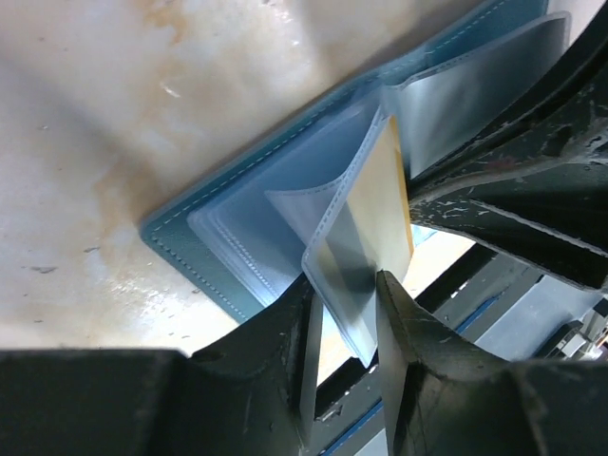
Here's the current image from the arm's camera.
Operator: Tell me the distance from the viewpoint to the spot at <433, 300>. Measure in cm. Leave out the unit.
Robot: 27.5
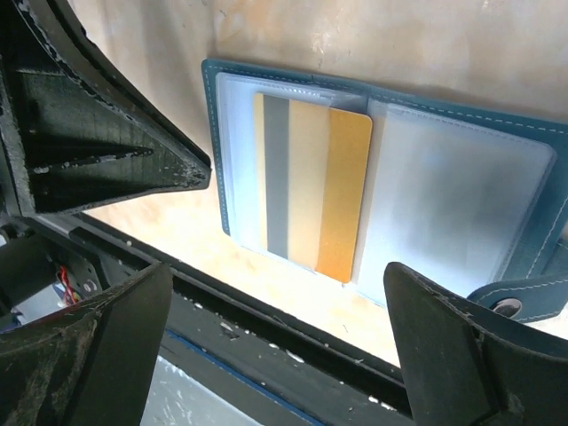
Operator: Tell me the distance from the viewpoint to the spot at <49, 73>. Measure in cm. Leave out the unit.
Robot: 13.6
